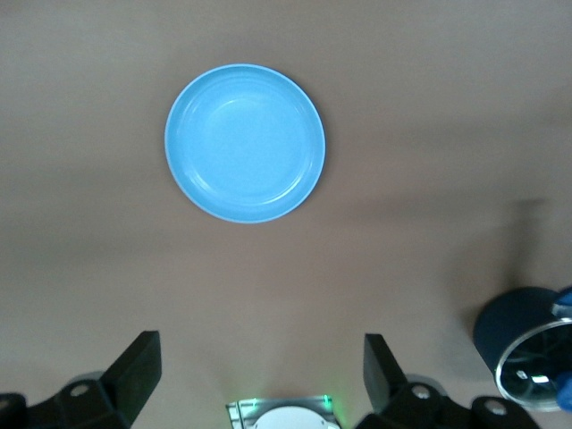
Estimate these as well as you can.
Q: What's the distance from my viewpoint to the surface at [366, 219], in millimeters? No need to be exact.
A: 491 mm
Q: Estimate depth: the surface at [547, 91]. Use millimeters. No need to be exact.
A: 422 mm
Q: Please tell me the depth of the blue plate near [245, 144] as seen from the camera. Use millimeters. No need to be exact.
A: 446 mm
Q: Can you tell how far the surface at [103, 158] is from the camera, in millimeters? No need to be exact.
A: 459 mm
Q: quick check: the surface at [13, 96] or the surface at [313, 316] closer to cam?
A: the surface at [13, 96]
